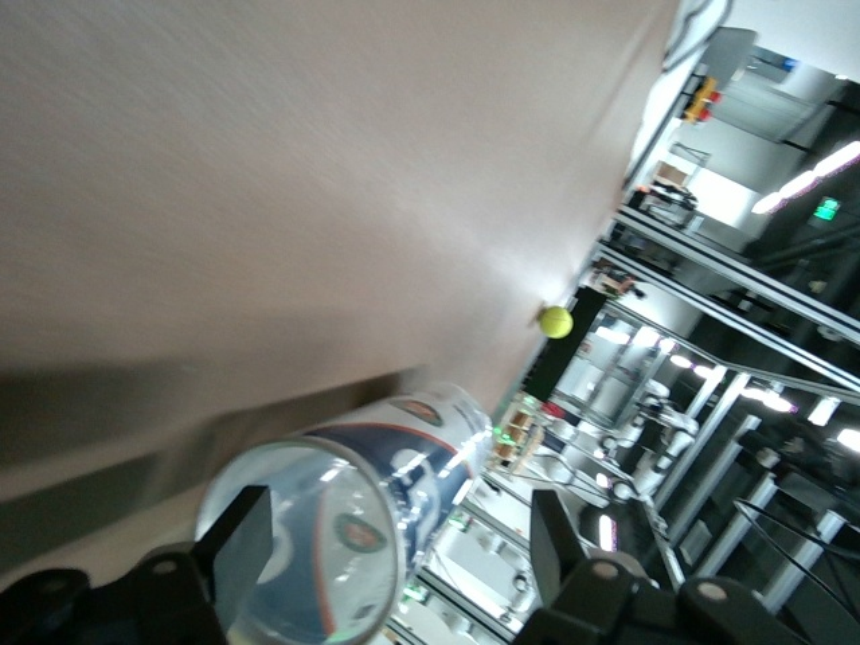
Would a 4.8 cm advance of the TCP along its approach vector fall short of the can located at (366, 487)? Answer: No.
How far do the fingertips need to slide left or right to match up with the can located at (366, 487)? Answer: That's 0.5 in left.
